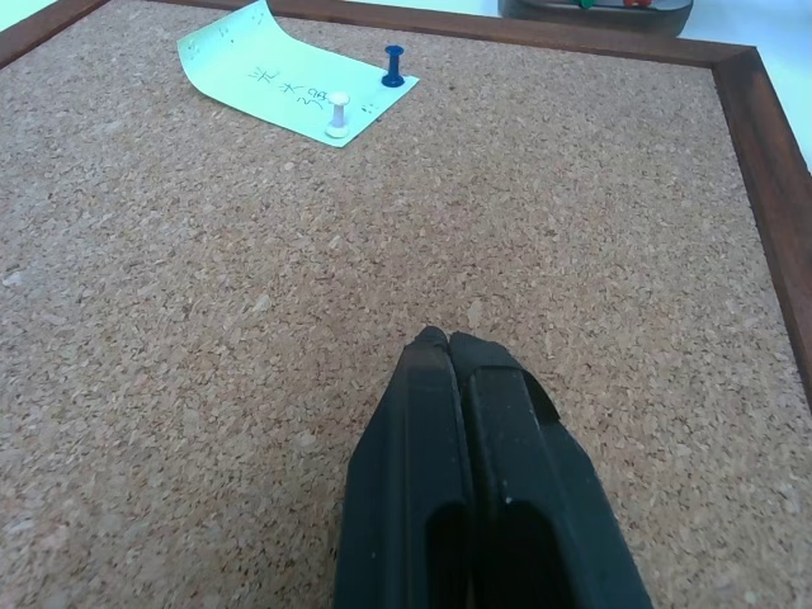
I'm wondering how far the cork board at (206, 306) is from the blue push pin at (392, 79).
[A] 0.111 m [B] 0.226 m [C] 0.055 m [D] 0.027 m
A
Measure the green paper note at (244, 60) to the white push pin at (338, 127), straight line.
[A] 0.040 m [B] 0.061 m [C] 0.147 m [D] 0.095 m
B
